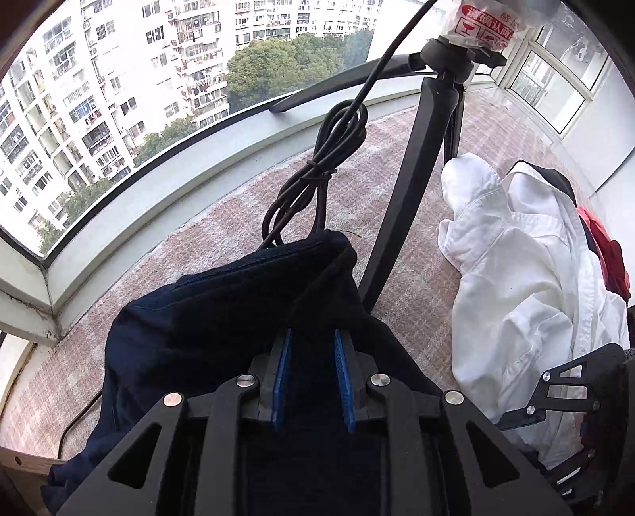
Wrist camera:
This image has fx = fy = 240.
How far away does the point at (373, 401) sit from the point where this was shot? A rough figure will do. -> It's 0.07 meters away.
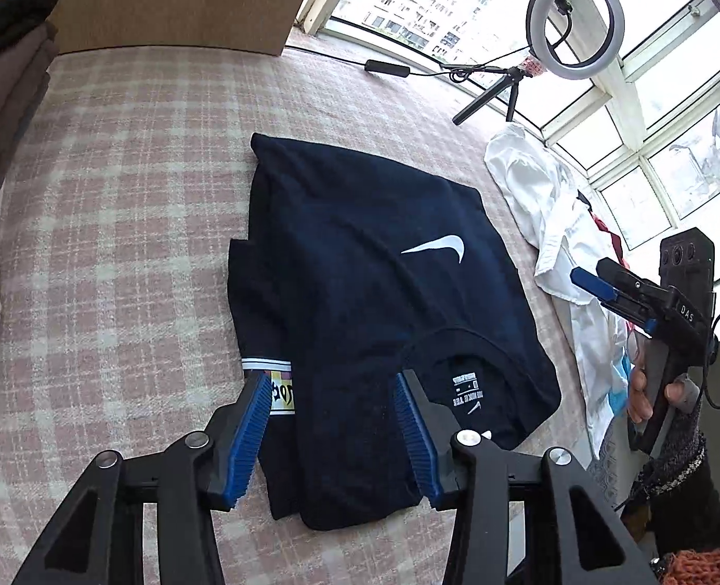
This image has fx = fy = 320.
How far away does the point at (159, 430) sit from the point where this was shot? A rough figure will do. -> It's 0.14 meters away.
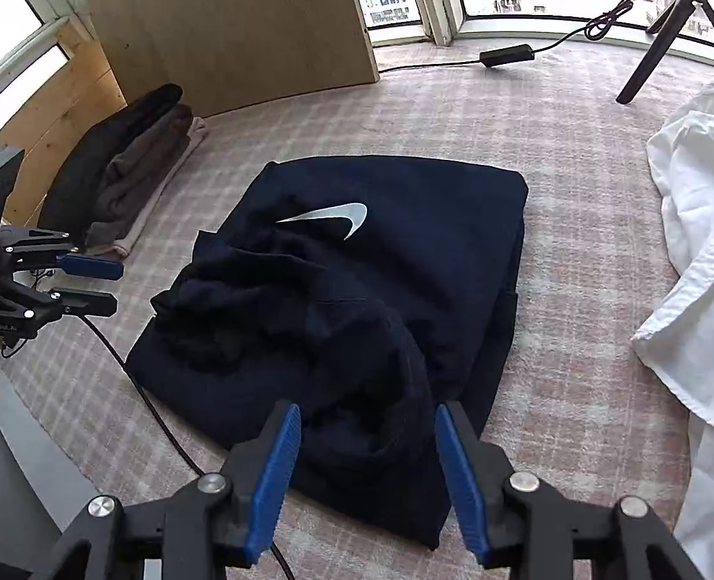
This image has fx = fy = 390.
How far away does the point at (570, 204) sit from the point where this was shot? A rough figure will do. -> It's 0.26 meters away.
